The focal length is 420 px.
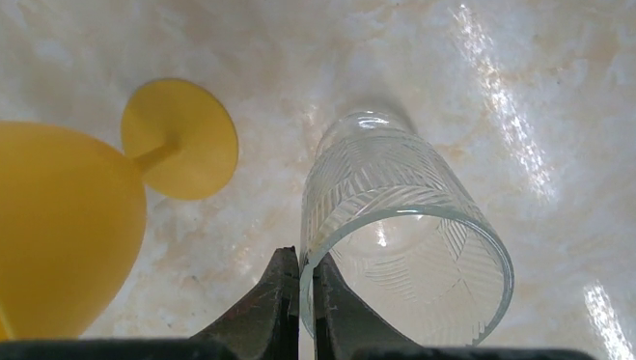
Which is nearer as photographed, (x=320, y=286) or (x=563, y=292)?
(x=320, y=286)

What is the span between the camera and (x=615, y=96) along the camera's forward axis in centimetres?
20.5

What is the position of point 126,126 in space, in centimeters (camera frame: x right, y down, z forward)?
(-11.6, -3.2, 25.5)

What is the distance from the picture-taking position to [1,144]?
12.0 centimetres

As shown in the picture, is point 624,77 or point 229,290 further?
point 229,290

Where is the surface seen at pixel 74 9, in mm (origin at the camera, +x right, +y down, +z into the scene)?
(-136, -96, 236)

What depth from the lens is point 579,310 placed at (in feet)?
0.816

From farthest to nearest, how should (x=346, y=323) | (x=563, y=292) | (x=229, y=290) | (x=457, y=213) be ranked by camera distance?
(x=229, y=290), (x=563, y=292), (x=457, y=213), (x=346, y=323)

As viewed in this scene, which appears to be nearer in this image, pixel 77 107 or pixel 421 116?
pixel 421 116

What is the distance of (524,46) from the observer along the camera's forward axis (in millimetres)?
205

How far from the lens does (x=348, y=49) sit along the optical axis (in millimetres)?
220

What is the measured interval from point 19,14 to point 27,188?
0.620 feet

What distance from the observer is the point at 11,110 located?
26.6cm

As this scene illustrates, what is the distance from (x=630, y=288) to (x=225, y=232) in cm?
24.7

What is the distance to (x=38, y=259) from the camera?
4.12 inches

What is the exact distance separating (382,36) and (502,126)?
78 mm

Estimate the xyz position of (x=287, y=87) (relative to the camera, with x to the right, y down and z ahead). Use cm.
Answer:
(-1.7, -5.1, 23.2)

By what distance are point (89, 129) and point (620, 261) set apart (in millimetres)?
327

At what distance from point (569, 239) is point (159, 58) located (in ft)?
0.834

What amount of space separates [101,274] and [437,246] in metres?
0.125

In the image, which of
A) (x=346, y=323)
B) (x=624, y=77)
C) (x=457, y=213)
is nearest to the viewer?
(x=346, y=323)

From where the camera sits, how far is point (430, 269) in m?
0.169

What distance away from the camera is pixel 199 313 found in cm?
29.9
